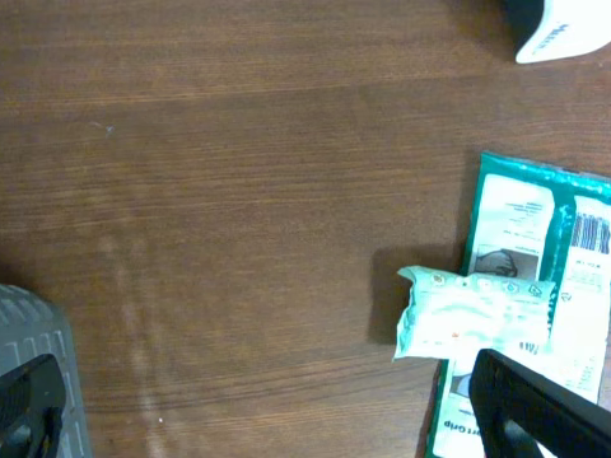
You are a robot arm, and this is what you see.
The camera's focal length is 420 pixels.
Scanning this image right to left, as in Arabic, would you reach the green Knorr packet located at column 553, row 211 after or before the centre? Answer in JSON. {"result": "before"}
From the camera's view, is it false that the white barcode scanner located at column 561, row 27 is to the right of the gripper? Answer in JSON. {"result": "no"}
